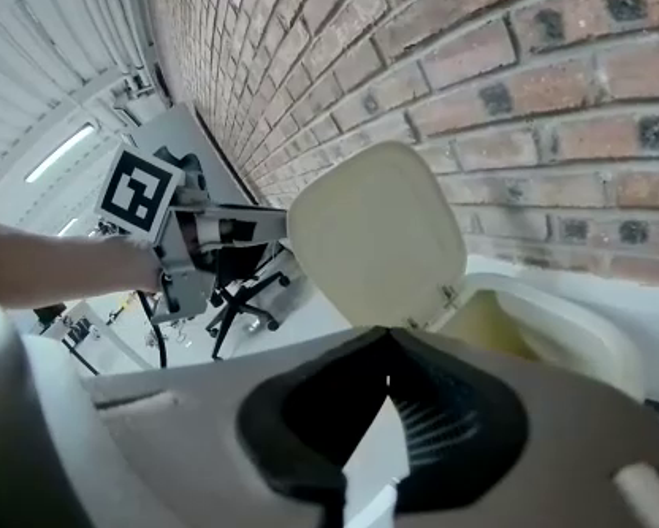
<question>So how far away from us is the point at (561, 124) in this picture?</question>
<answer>13.6 cm</answer>
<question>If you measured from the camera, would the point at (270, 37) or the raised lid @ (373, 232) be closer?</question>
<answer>The raised lid @ (373, 232)</answer>
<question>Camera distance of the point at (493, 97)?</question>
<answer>17.5 cm</answer>
